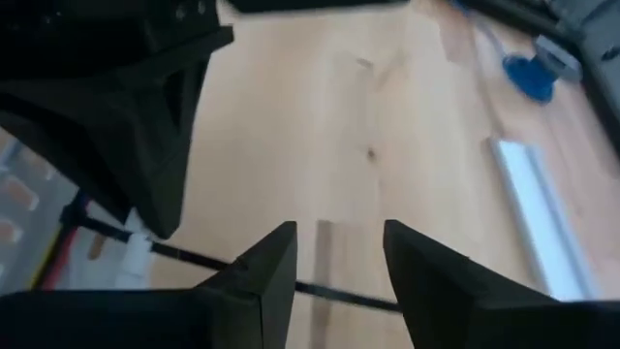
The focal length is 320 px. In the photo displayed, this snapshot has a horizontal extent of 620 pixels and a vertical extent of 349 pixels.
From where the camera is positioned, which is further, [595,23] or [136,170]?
[595,23]

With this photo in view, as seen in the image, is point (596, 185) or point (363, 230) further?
point (596, 185)

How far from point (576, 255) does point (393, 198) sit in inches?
6.90

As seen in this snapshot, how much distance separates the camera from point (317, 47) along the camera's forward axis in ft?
0.869

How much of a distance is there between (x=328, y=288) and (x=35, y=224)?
0.145m

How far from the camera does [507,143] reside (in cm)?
29.5

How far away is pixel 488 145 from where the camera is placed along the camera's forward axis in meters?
0.287

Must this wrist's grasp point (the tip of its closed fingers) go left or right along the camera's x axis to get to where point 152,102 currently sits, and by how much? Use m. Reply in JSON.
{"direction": "left", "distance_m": 0.055}

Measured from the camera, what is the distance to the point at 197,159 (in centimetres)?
18.3

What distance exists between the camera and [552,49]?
0.351 meters

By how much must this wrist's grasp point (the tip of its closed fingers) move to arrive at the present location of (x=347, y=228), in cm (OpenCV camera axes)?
(1.1, 1.4, 8.7)

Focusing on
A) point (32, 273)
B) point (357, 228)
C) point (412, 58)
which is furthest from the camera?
point (412, 58)

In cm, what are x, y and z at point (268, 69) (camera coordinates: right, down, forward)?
(-3.2, -8.0, 23.4)

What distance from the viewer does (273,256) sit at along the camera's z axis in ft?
0.247

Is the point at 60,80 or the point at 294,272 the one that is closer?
the point at 60,80

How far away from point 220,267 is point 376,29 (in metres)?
0.265

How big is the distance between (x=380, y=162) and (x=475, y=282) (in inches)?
6.69

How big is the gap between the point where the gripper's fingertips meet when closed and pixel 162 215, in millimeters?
64

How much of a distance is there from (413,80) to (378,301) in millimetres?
202

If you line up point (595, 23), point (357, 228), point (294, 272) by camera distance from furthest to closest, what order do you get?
point (595, 23), point (357, 228), point (294, 272)

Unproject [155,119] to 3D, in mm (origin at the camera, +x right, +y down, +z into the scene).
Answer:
(-46, -16, 91)

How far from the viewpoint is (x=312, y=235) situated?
0.610ft

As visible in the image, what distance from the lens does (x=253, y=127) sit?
0.206 meters

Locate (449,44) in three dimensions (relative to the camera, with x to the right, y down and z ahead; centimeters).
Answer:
(15.1, -14.6, 34.5)

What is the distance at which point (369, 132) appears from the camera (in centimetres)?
24.1

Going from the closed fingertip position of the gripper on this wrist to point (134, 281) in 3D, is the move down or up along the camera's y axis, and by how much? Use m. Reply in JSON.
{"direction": "down", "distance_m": 0.030}

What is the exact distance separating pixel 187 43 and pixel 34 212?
0.123 m
